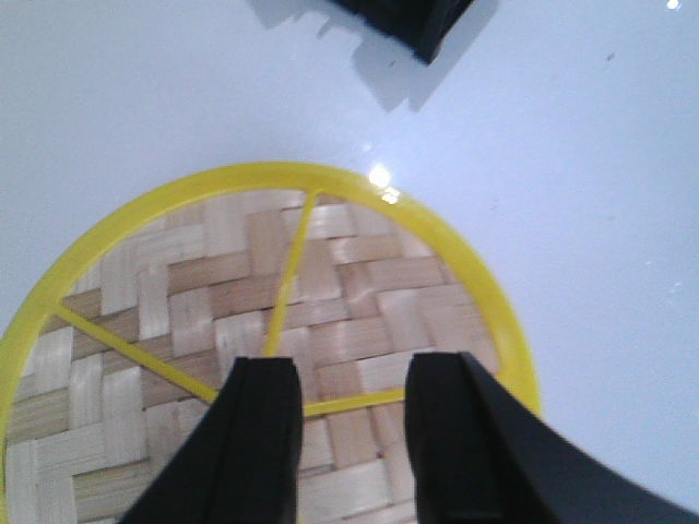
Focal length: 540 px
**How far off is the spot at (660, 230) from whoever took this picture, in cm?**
39.9

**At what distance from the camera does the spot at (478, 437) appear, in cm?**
8.8

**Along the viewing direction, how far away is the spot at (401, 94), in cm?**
41.9

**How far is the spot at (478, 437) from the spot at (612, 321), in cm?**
32.9

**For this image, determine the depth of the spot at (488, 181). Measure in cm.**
40.2

